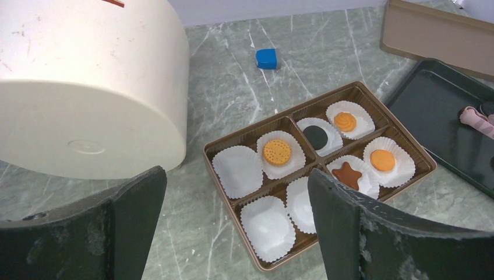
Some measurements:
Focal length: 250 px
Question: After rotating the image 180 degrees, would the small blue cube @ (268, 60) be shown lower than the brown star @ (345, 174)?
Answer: Yes

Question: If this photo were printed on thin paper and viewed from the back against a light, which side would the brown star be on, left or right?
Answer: Left

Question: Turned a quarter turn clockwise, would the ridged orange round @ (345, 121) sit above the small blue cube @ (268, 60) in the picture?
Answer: No

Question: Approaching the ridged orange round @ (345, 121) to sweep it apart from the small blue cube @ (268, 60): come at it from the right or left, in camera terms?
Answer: Left

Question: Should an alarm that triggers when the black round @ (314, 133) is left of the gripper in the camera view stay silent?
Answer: Yes

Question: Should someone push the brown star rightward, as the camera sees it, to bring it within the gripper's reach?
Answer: No

